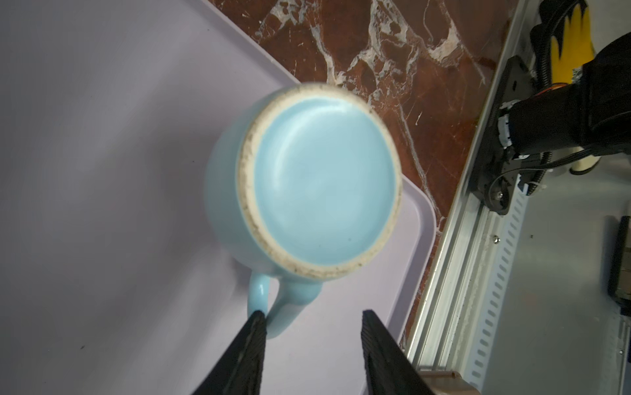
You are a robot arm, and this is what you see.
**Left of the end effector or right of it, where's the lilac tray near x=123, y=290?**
Left

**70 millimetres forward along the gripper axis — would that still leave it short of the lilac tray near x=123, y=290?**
No

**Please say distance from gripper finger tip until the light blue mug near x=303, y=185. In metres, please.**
0.060 metres

